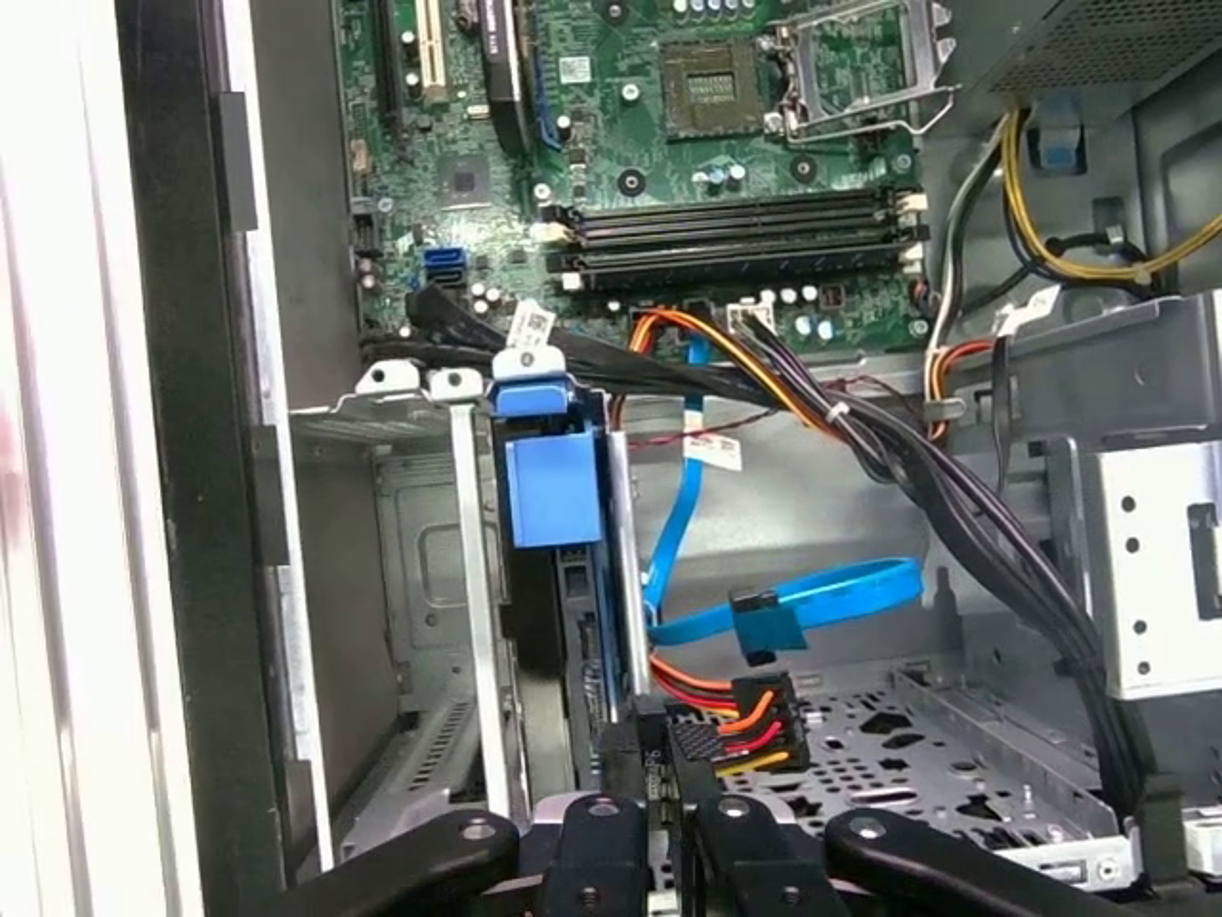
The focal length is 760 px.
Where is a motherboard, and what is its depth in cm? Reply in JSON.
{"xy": [600, 161], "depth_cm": 32.7}
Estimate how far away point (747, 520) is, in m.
0.346
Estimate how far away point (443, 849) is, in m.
0.103
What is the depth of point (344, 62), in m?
0.323
